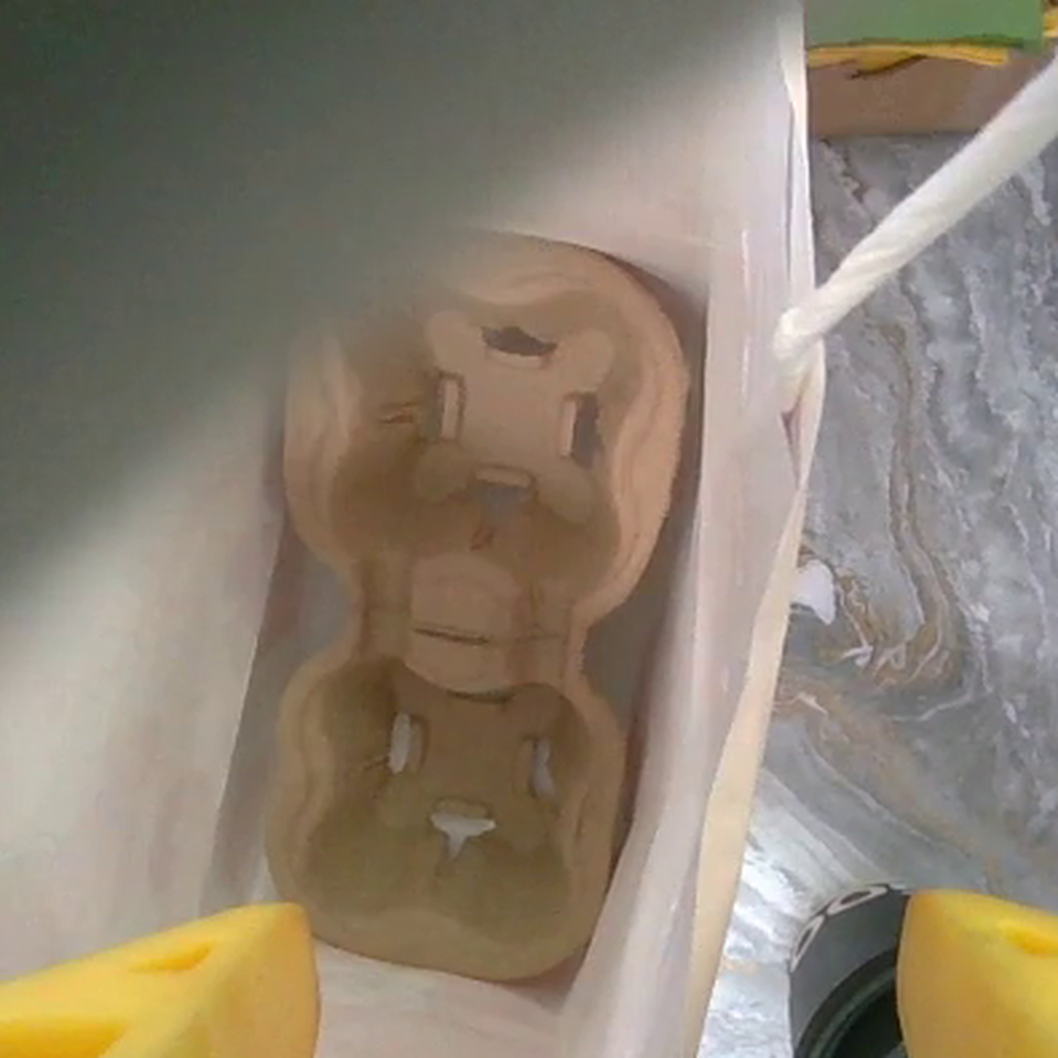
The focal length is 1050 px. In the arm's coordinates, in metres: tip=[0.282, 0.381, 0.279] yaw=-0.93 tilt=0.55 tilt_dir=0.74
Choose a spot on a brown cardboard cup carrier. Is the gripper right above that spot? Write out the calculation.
Brown cardboard cup carrier: at (464, 606)
Where the gripper would land: (648, 750)
Gap right in the image ≈ -0.050 m
Gap up in the image ≈ 0.042 m
Image right, in the arm's axes = (cos(yaw), sin(yaw)) = (cos(-0.93), sin(-0.93)) = (0.598, -0.802)
Image up, in the arm's axes = (-sin(yaw), cos(yaw)) = (0.802, 0.598)
Move = gap right × image right + gap up × image up = -0.050 × (0.598, -0.802) + 0.042 × (0.802, 0.598) = (0.004, 0.065) m
New position = tip + move = (0.282, 0.381) + (0.004, 0.065) = (0.286, 0.446) m
Length of the move = √(0.004² + 0.065²) = 0.065 m
Lined up (within 0.02 m)? 0.065 ≥ 0.02, so no
